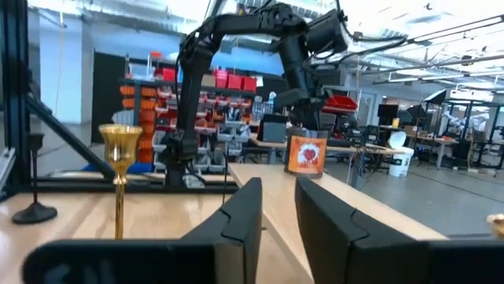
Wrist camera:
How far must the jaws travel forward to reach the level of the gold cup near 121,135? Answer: 9.6 centimeters
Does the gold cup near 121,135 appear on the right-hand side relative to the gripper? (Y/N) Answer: N
